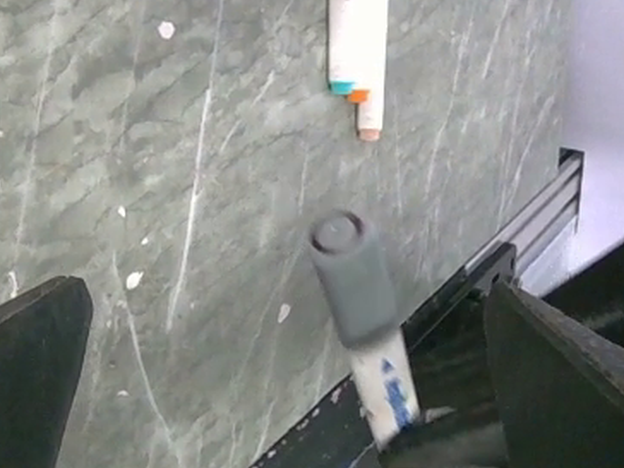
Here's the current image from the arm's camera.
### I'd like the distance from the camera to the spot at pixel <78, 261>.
About 261 millimeters from the camera.

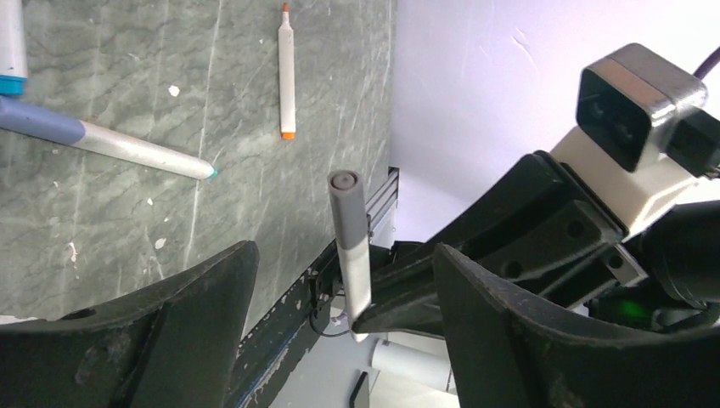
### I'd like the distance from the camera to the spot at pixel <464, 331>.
About 104 millimeters from the camera.

